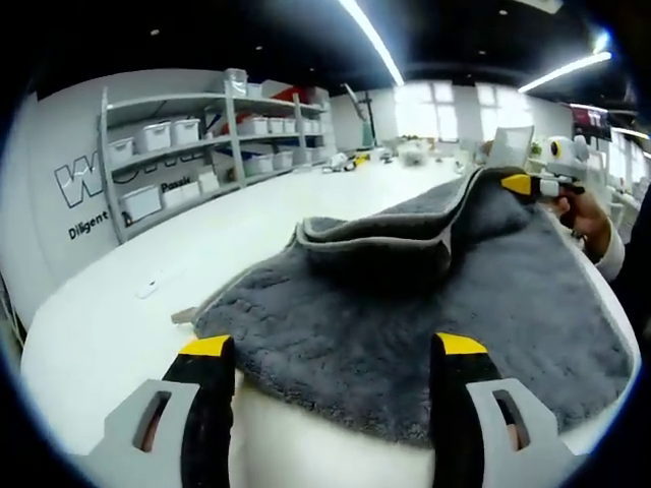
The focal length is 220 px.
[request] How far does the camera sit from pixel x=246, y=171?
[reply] 2.95 m
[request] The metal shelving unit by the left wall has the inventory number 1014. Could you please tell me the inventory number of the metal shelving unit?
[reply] It is 1014.
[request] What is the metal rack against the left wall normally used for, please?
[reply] It is normally used for storing and organising items such as boxes and containers.
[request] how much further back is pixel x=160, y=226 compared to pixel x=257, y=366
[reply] 0.53 m
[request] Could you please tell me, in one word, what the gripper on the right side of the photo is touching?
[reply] Towel
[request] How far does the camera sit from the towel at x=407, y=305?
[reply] 0.14 m
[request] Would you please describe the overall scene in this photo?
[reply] A dark grey, partly folded cloth lies on a long white table, with yellow-tipped grippers around it. Shelves of white bins stand along the left wall, which has lettering on it. Bright windows and strip lights illuminate the room.
